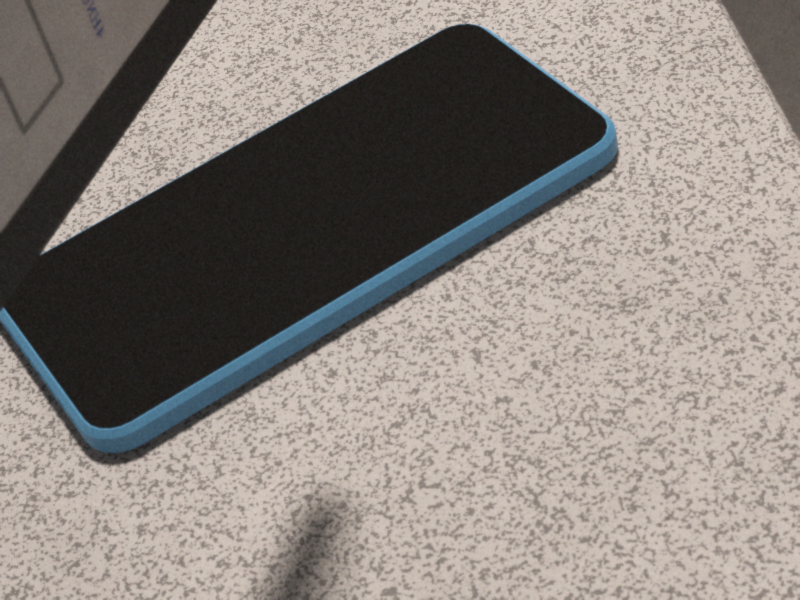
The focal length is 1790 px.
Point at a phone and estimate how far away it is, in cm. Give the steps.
Pixel: (298, 231)
Opposite edges: (42, 378), (550, 74)
Size in pixels = sqrt((550 - 42)^2 + (378 - 74)^2) = 592 px
True size: about 15.6 cm
Distance from the camera = focal length * true size / size in pixels = 1790 * 15.6 / 592 = 47.2 cm
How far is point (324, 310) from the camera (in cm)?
43.4
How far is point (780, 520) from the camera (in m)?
0.371
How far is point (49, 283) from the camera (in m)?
0.462
